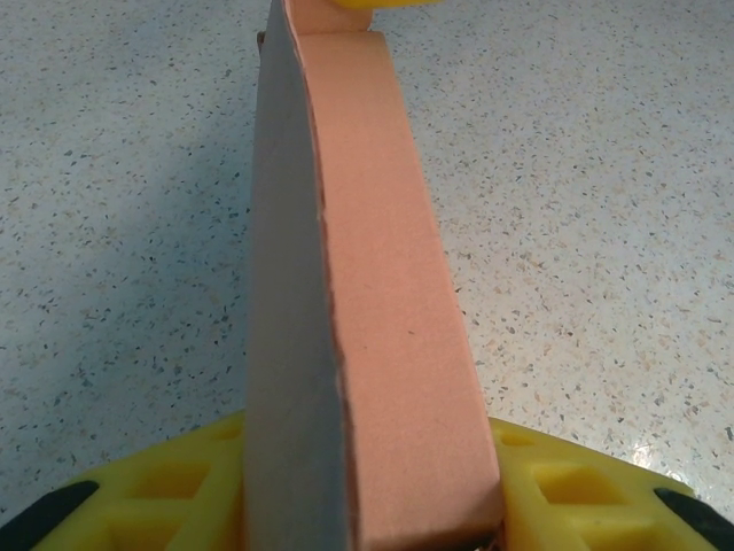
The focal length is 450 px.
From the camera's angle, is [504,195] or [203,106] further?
[203,106]

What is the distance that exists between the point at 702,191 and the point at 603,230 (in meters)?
0.076

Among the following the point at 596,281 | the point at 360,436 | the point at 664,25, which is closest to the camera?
the point at 360,436

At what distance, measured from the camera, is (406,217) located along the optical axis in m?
0.087

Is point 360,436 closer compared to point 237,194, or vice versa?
point 360,436

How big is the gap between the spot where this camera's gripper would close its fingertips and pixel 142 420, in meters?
0.124

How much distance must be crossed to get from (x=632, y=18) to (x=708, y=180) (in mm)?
177

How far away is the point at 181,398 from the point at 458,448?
14.8cm

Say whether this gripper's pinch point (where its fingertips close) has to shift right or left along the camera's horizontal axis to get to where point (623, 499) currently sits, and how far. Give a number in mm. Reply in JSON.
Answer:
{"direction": "right", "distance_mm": 34}

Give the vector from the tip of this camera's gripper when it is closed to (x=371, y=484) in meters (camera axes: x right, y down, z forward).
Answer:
(-0.001, -0.007, -0.035)

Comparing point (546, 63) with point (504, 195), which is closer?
point (504, 195)

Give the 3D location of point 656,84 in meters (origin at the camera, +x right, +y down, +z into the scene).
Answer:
(0.204, -0.134, 0.311)

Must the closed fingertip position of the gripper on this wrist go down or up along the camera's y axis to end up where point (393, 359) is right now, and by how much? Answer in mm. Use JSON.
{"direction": "up", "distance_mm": 21}

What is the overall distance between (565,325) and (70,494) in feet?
0.650

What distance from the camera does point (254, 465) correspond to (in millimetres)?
69

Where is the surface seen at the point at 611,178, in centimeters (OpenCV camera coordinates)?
(14.4, -5.6, 26.0)

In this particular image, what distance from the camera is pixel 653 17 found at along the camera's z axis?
0.359m

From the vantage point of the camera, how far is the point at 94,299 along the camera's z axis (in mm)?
201

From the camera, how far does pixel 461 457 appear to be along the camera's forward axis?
0.063 m

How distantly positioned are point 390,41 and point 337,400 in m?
0.318

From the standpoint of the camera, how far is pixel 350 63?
0.378 ft

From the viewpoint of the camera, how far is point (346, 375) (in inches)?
2.53

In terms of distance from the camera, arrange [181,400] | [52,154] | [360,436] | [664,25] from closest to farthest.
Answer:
[360,436] → [181,400] → [52,154] → [664,25]

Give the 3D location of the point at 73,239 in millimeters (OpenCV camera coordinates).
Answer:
(-144, -17, 218)

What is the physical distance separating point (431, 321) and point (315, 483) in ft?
0.100

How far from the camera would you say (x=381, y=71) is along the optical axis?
115mm

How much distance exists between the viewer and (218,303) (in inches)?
8.02
